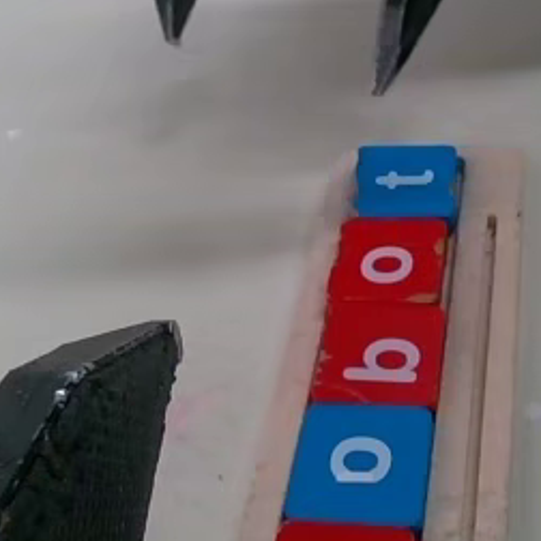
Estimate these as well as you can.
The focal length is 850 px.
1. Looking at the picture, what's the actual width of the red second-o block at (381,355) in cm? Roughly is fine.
3 cm
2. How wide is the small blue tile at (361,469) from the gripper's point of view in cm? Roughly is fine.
3 cm
